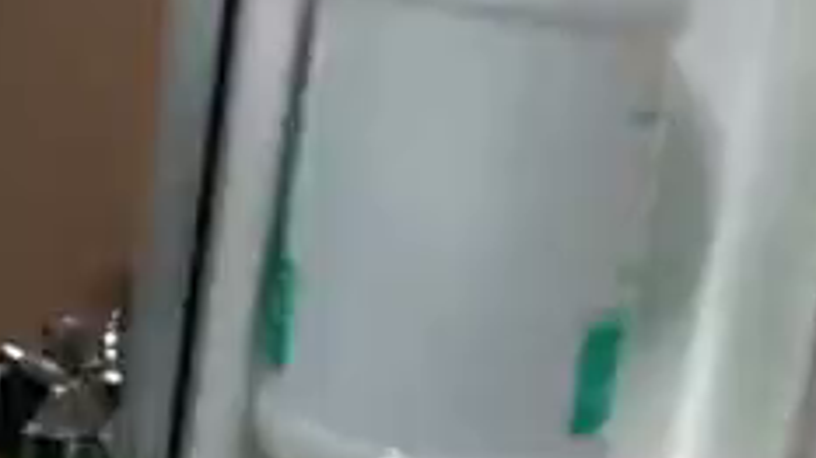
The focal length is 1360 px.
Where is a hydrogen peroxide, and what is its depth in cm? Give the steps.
Position in the image: (460, 246)
Opposite edges: (260, 330), (614, 382)
Size in pixels = sqrt((614 - 260)^2 + (382 - 330)^2) = 358 px
Real size: about 4.2 cm
Depth = focal length * real size / size in pixels = 1360 * 4.2 / 358 = 16.0 cm
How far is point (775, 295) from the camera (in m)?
0.178
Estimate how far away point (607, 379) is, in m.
0.161
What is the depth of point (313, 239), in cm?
15.7
